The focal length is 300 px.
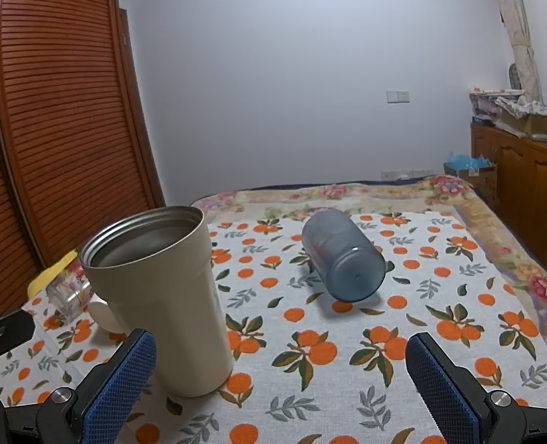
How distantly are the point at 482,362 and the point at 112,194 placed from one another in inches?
51.19

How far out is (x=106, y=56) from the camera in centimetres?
106.5

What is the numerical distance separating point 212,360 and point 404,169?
2271 millimetres

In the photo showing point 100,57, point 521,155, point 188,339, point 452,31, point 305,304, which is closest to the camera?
point 188,339

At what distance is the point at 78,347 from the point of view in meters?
0.27

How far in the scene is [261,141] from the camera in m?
2.24

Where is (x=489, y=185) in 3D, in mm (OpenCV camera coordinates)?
(1368, -265, 1554)

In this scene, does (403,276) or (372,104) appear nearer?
(403,276)

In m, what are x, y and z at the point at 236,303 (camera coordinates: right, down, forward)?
(-0.040, 0.088, 0.319)

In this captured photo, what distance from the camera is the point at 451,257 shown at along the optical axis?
329 millimetres

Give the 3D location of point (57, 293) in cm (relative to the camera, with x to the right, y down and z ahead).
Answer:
(-27.8, 8.5, 30.7)

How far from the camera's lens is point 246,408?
0.633 feet

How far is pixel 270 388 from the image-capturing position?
0.21 metres

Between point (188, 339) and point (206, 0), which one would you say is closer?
point (188, 339)

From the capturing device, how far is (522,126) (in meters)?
1.22

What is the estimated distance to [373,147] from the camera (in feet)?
6.97

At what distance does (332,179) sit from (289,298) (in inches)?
80.70

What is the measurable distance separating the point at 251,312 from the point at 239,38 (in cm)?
220.5

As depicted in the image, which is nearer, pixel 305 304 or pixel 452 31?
pixel 305 304

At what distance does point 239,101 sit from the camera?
2137 millimetres

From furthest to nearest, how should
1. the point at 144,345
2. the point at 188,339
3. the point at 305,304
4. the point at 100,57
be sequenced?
1. the point at 100,57
2. the point at 305,304
3. the point at 188,339
4. the point at 144,345

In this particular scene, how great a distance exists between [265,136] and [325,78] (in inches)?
24.97

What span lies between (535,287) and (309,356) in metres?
0.72
